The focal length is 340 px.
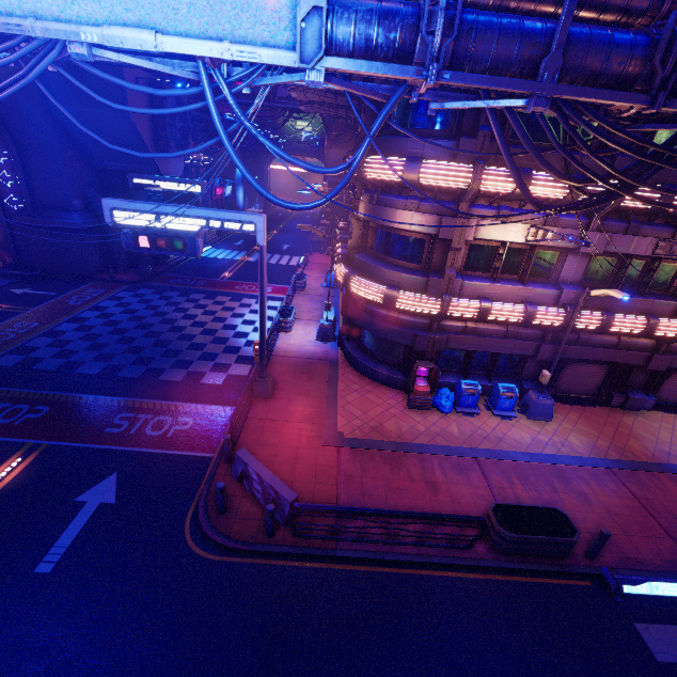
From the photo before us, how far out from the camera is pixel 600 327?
45.1 ft

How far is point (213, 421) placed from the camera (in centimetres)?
1305

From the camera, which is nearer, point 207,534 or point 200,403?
point 207,534

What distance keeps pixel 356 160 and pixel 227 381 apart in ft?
35.3

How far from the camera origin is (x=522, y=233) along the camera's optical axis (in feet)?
41.9

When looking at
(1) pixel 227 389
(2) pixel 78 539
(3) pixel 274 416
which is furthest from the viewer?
(1) pixel 227 389

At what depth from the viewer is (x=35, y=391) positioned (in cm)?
1362

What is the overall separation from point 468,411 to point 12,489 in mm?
15667

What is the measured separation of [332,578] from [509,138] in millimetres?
14824

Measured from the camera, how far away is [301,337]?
19679 millimetres

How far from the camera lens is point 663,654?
7654 mm

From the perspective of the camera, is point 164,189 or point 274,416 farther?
point 164,189

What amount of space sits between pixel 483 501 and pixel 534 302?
8.12 m

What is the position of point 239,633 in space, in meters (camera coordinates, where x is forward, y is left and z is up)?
(7.27, 2.11, -6.29)

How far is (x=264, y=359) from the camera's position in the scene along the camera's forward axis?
1382 centimetres

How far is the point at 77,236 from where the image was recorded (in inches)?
947

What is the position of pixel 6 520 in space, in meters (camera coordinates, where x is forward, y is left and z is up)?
(8.95, 8.67, -4.76)

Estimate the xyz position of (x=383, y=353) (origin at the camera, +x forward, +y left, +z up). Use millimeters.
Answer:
(16351, -2171, -744)

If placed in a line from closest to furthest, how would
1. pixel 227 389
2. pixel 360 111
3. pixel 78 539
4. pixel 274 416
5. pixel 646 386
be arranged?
1. pixel 78 539
2. pixel 274 416
3. pixel 227 389
4. pixel 646 386
5. pixel 360 111

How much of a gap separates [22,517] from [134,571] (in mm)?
3695

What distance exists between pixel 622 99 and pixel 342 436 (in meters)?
11.9

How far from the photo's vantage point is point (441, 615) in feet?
26.0

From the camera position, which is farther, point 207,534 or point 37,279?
point 37,279
